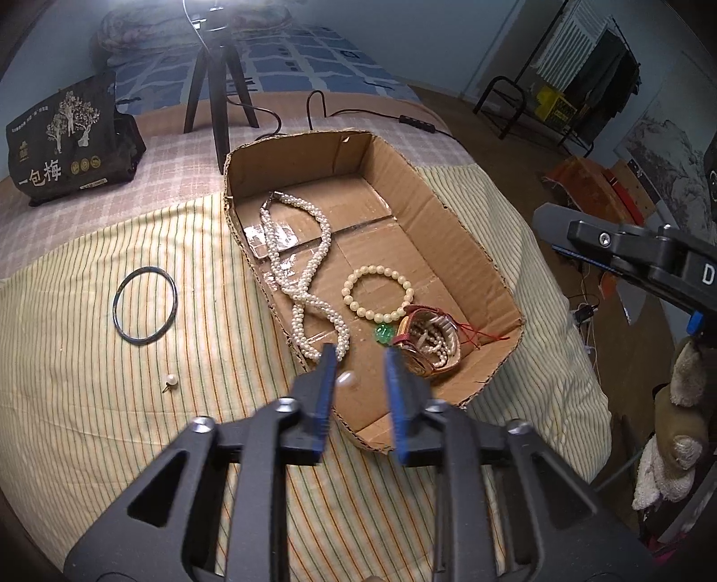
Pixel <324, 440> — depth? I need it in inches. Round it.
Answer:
3 inches
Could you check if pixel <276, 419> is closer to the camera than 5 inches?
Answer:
Yep
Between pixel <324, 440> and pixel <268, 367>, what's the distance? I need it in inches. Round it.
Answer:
5 inches
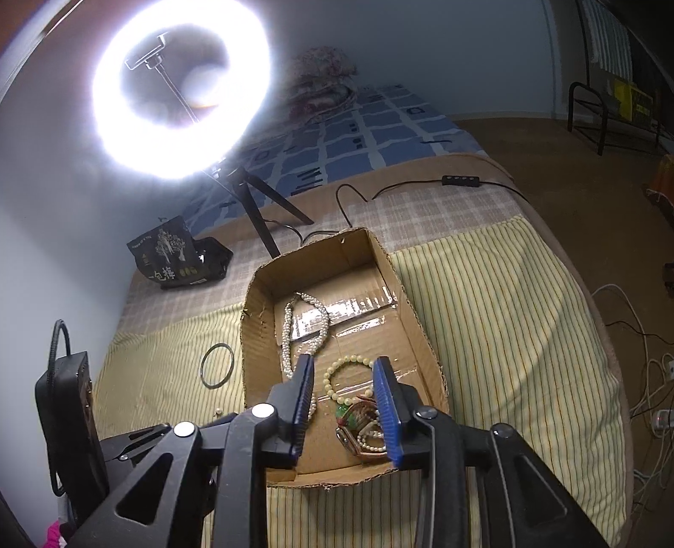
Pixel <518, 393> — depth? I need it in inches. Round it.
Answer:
7 inches
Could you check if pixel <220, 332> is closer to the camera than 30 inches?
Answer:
Yep
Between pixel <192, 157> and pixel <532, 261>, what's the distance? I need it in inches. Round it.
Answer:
19 inches
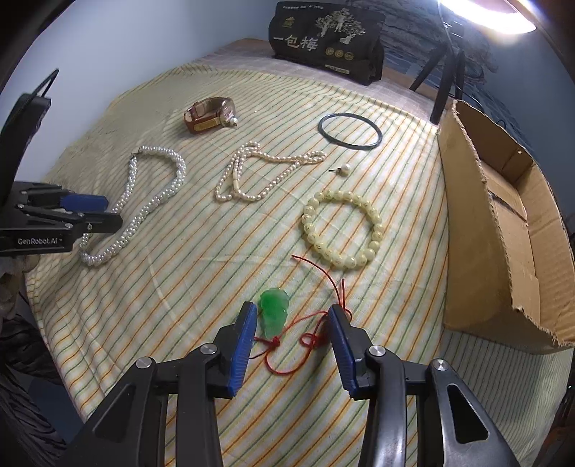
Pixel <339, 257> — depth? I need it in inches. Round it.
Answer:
5 inches
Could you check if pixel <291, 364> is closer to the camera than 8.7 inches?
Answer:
Yep
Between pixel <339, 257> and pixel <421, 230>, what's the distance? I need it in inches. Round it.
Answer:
3 inches
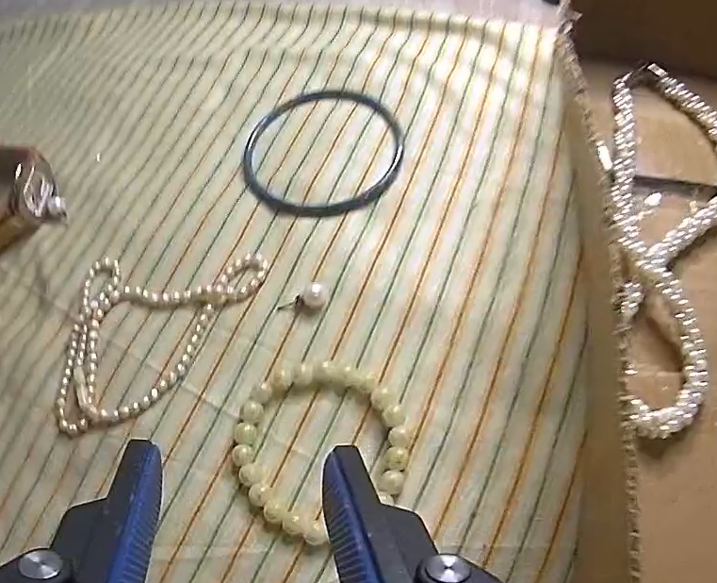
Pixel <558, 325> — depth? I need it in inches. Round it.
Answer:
8 inches
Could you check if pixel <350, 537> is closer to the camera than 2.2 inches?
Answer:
Nope
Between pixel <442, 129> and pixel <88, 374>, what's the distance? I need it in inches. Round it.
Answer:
7 inches
